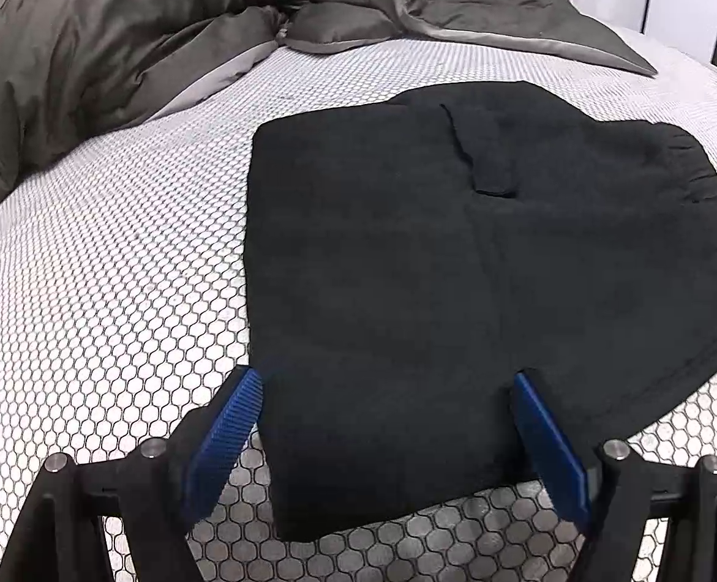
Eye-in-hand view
depth order the rumpled grey-green duvet at 138,20 vs the pillow at 340,24 - farther:
pillow
point 630,99 observed depth (inches):
14.6
depth to point 72,332 (inches):
7.8
